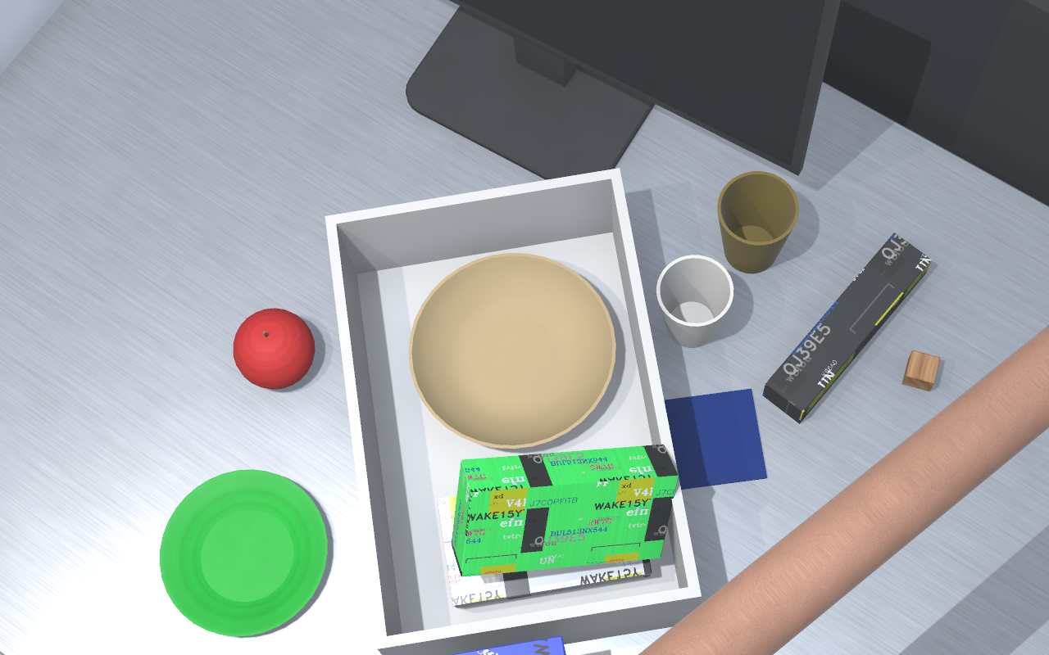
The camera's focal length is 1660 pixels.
Quick one: depth of the box located at <562, 509>? Tell me briefly.
I'd say 1.32 metres.

What's the camera depth reading for the bowl located at <512, 350>? Tell me briefly.
1.51 metres.

From this vantage point, how far off is the plate located at <243, 553>? Tell me briefly.
It's roughly 1.46 metres from the lens.

Guess how far the cup located at <694, 299> is from the lens. Tell me briefly.
1.52 metres from the camera.

camera to pixel <35, 318> distance pls
Tell me briefly.
Pixel <35, 318> sits about 1.56 metres away.

Let me know the depth of pixel <370, 218>. Tell me briefly.
Close to 1.44 metres.

Distance from camera to pixel <742, 554>: does it exceed 4 metres? Write 1 for yes and 0 for no.
0

